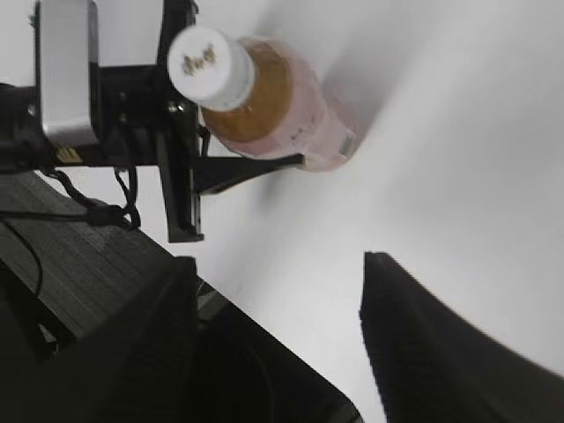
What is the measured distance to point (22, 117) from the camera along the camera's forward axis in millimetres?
246

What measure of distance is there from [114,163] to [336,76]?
216 millimetres

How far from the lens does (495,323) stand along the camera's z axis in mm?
320

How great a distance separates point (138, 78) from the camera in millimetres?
257

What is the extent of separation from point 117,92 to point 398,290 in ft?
0.71

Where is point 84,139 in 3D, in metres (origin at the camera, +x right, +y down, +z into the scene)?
(-0.098, -0.027, 0.214)

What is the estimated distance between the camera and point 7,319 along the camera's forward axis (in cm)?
47.4

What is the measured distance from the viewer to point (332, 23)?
1.321 ft

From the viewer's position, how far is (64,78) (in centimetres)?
20.0

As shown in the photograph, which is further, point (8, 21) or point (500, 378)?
point (8, 21)

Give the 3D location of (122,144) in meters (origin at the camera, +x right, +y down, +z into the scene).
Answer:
(-0.098, -0.031, 0.263)

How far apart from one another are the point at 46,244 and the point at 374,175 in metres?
1.51

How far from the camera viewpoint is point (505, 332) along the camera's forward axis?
0.32m

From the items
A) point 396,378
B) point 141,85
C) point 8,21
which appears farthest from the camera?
point 8,21

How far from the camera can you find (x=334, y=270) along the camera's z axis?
1.216 feet

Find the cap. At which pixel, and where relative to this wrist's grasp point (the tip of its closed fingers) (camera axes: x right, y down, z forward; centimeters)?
(210, 66), offset (-2.9, -7.8, 5.6)

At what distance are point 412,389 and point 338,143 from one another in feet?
0.82
